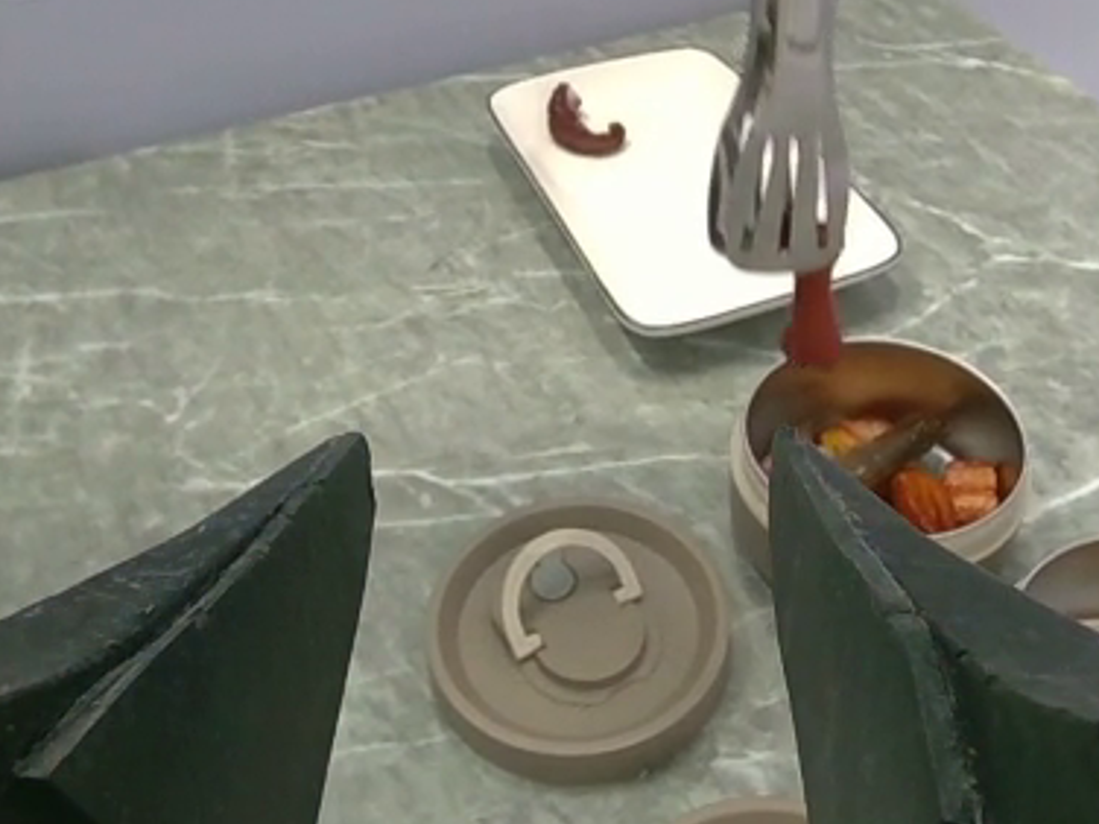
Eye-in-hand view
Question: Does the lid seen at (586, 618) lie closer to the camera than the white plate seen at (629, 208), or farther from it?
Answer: Closer.

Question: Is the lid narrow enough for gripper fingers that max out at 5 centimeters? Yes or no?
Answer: No.

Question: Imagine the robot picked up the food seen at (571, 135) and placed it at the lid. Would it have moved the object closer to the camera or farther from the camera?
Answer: Closer.

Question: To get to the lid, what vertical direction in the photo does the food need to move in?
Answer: Down.

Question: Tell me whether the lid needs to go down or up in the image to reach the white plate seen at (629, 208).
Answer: Up.

